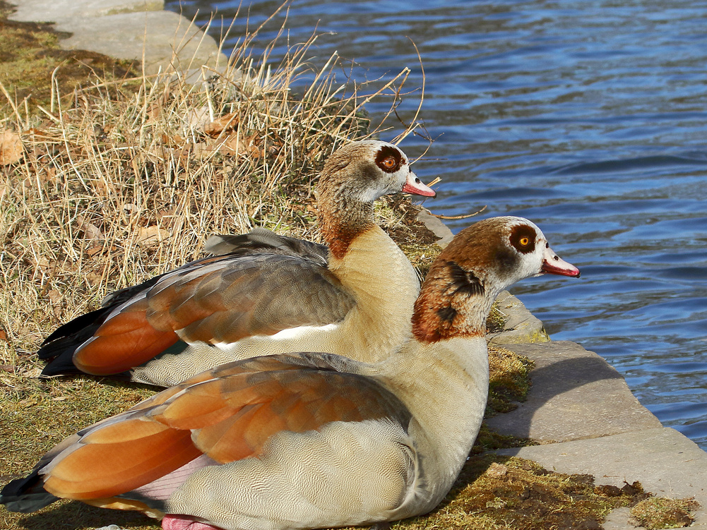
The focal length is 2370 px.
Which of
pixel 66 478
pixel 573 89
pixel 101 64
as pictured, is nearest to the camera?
pixel 66 478

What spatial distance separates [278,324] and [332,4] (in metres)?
17.5

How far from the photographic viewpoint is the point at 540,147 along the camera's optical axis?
20.1 meters

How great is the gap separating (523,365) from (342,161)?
127cm

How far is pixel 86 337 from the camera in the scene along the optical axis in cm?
979

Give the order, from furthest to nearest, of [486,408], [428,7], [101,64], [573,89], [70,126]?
[428,7]
[573,89]
[101,64]
[70,126]
[486,408]

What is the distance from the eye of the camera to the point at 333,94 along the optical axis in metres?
14.2

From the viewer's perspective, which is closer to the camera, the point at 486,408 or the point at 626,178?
the point at 486,408

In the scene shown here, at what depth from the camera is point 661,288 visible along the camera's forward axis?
1533 cm

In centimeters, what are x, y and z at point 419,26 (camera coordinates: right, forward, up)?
(71, 2571, 258)

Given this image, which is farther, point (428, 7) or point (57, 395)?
point (428, 7)

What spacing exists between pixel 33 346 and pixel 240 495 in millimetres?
3271

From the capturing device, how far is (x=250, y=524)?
7.46 metres

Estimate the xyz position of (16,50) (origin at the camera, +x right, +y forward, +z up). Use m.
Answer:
(-2.45, 17.33, 1.56)

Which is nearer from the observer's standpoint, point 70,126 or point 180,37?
point 70,126

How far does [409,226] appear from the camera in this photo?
13.6 metres

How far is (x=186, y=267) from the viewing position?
10.1m

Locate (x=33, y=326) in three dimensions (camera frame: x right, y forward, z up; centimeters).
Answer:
(-144, 1071, -28)

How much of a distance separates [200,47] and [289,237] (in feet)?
19.5

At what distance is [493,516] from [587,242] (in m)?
9.04

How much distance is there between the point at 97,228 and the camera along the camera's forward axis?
39.2 feet

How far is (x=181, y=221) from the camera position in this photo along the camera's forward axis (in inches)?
467

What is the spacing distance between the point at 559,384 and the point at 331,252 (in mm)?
1227
